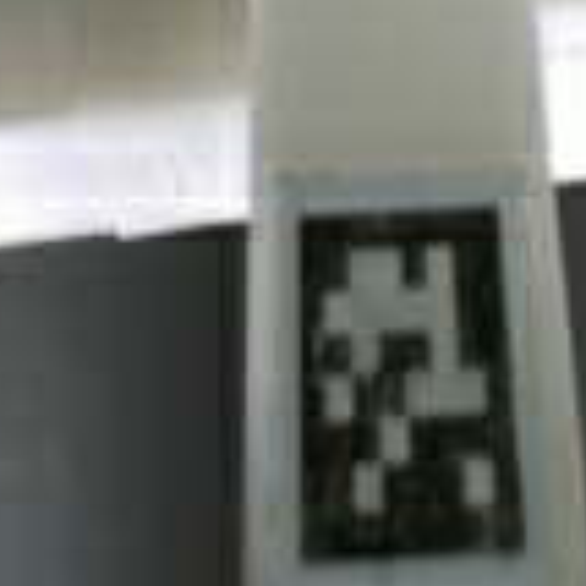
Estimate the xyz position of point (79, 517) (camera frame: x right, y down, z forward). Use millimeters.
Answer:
(-74, 44, 310)

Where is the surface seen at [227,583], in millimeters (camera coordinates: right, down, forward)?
(-24, 61, 328)

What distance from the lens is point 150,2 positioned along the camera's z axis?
168mm

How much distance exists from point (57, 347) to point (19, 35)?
9.5cm

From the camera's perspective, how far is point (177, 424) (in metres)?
0.275

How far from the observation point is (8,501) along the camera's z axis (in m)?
0.308

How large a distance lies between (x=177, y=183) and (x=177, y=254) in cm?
6.4

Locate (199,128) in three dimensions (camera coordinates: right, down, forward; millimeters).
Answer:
(-17, -17, 160)

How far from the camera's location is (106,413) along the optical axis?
0.275 metres

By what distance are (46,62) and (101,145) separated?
0.014 m

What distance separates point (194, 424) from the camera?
0.274 metres

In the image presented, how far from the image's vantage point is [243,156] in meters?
0.162

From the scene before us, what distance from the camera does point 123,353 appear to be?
25.8cm

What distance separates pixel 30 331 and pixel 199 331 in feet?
0.161

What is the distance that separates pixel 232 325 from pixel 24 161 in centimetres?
8.7

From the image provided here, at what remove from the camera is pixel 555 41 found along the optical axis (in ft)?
0.467

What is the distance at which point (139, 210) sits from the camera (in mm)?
173
